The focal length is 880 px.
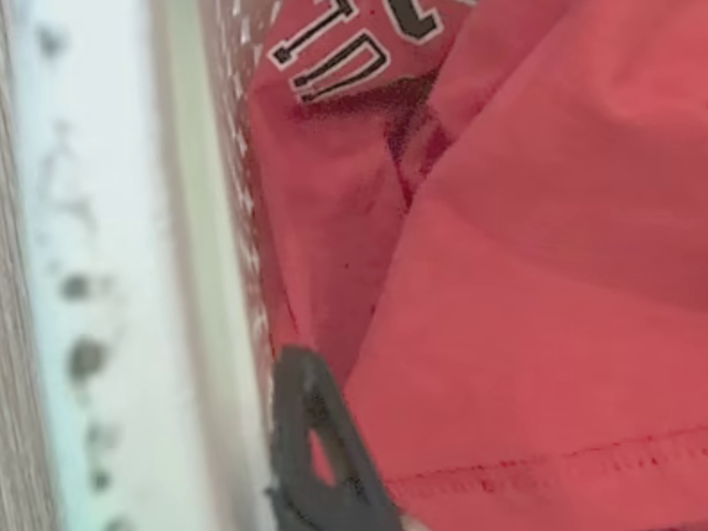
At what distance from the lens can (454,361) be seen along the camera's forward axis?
0.155m

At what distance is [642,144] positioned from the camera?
0.431 ft

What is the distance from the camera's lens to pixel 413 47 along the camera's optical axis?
0.590ft

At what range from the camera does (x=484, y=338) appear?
154 millimetres

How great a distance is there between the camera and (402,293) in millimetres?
155

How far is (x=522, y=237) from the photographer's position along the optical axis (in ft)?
0.488

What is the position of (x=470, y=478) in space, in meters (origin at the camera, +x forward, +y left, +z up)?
(0.159, -0.020, -0.038)

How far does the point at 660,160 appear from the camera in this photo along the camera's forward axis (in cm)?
13.3

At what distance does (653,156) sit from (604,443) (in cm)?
5.3

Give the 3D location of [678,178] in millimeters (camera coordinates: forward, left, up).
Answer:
(135, -48, 13)

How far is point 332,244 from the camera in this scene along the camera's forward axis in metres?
0.176

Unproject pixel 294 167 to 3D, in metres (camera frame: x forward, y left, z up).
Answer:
(0.176, 0.012, 0.020)

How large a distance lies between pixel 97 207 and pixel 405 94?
0.139 m

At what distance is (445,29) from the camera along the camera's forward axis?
0.179 meters

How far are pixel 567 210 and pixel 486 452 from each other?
1.79 inches
